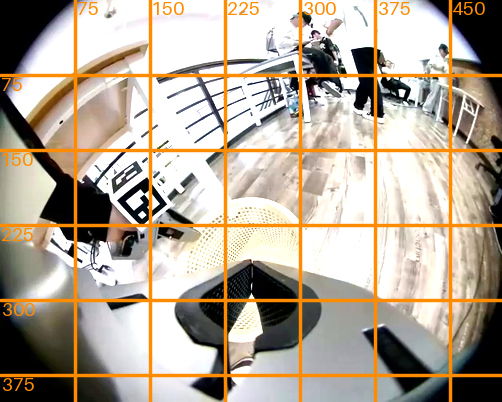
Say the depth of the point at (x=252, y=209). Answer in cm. Roughly 27.7 cm from the viewpoint.
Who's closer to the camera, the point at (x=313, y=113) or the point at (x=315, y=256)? The point at (x=315, y=256).
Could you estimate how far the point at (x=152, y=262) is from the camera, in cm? Looks like 57.5 cm.
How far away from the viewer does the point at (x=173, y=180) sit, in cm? I'd say 88.6 cm.
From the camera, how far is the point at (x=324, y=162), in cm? Maybe 63.2 cm.
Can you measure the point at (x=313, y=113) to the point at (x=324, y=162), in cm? Just about 127.3 cm.
